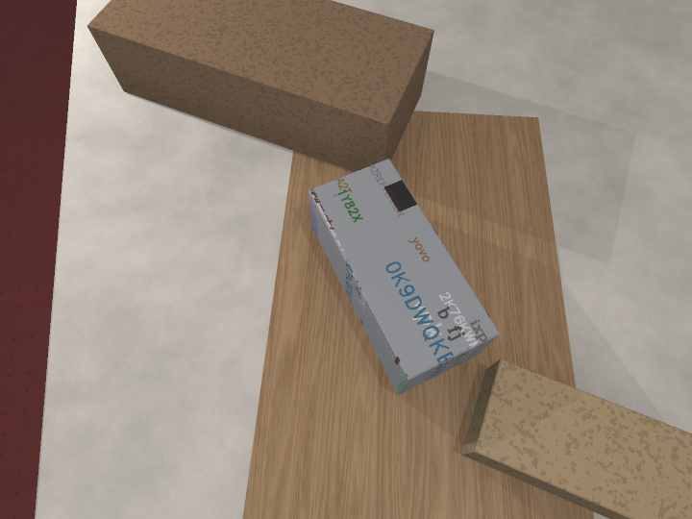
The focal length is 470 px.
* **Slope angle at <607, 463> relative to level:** 0 deg
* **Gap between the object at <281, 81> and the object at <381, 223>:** 1.7 cm
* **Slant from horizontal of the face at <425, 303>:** 0 deg
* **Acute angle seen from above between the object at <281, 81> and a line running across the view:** 23 deg
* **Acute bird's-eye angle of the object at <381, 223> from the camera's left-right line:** 64 deg
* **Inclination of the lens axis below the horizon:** 65 deg
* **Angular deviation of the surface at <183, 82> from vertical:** 0 deg
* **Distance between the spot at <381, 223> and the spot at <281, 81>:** 12.4 cm
